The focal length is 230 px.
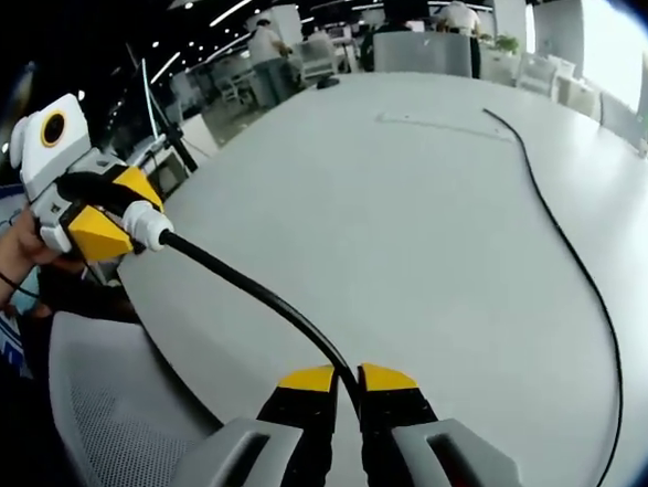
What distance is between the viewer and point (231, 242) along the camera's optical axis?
0.323 meters

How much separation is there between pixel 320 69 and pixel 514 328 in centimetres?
316.9

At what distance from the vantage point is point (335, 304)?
220 mm

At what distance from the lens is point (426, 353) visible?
0.165m

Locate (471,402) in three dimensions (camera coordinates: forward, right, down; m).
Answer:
(0.125, 0.115, 0.126)

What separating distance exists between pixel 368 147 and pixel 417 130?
0.114 meters

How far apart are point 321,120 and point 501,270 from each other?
51.6 cm

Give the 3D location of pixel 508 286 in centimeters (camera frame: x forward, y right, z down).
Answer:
(17.3, 17.9, 4.1)

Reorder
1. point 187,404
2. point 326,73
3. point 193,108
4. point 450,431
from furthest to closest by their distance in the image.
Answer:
point 193,108 > point 326,73 > point 187,404 > point 450,431

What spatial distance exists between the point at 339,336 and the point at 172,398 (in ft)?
0.732

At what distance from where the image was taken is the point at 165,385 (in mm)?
202

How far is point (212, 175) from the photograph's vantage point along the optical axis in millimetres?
510

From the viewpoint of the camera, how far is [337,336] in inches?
7.82

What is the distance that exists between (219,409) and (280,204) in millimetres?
282

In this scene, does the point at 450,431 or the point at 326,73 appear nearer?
the point at 450,431

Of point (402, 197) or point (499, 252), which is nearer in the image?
point (499, 252)

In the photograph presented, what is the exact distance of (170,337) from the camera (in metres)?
0.245

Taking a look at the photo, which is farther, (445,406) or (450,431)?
(445,406)

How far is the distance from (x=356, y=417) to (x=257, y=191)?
360mm

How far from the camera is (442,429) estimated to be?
4.3cm

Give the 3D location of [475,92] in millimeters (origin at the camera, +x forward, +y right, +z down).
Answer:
(515, 471, -496)

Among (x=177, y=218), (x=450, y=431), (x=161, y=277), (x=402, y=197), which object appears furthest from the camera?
(x=177, y=218)

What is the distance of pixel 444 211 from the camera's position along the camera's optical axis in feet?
0.833
